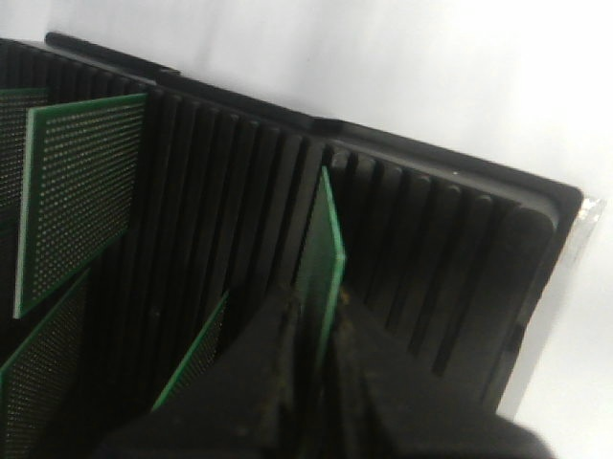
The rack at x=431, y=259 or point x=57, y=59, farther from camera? point x=57, y=59
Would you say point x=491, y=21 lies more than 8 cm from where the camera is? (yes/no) yes
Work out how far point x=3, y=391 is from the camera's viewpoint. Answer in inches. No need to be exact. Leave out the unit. 6
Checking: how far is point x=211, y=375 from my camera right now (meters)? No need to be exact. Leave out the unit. 0.07
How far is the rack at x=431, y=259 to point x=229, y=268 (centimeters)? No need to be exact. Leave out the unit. 7
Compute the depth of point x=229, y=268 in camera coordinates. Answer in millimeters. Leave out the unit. 177
